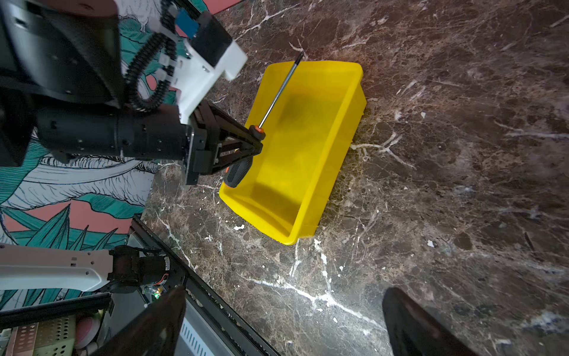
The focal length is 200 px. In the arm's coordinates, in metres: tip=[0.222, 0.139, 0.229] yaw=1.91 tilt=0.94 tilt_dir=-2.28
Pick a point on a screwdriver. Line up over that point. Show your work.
Screwdriver: at (236, 172)
Going straight down, the gripper lands at: (372, 267)
Offset right in the image ≈ -0.150 m
Offset up in the image ≈ 0.124 m
Image right, in the arm's axes = (cos(yaw), sin(yaw)) = (cos(1.91), sin(1.91)) = (-0.333, 0.943)
Image up, in the arm's axes = (-sin(yaw), cos(yaw)) = (-0.943, -0.333)
Move = offset right × image right + offset up × image up = -0.150 × (-0.333, 0.943) + 0.124 × (-0.943, -0.333) = (-0.067, -0.183) m
New position = tip + move = (0.222, 0.139) + (-0.067, -0.183) = (0.155, -0.044) m
Distance to move = √((-0.067)² + (-0.183)²) = 0.195 m
Lined up before moving (within 0.02 m)? 0.195 ≥ 0.02, so no
